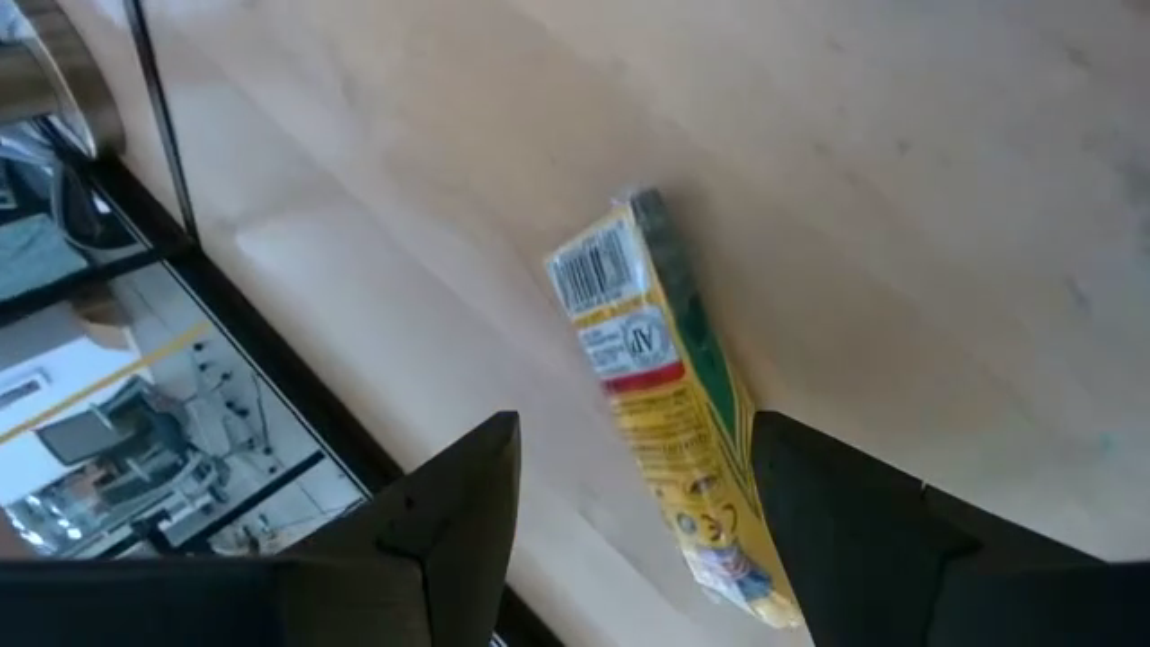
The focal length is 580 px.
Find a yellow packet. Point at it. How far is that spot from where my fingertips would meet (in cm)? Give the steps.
Where the fingertips would meet: at (633, 430), depth: about 11.0 cm
Yellow packet: at (620, 270), depth: about 11.7 cm
Forward = object depth - fingertip depth = 11.7 - 11.0 = 0.7 cm
Right of the fingertips: about -0.2 cm
Down from the fingertips: about -3.1 cm
Straight-line distance = sqrt(forward^2 + right^2 + down^2) = sqrt(0.7^2 + (-0.2)^2 + (-3.1)^2) = 3.2 cm
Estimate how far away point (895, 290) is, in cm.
9.8
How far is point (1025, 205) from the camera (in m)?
0.081
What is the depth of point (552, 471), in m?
0.204
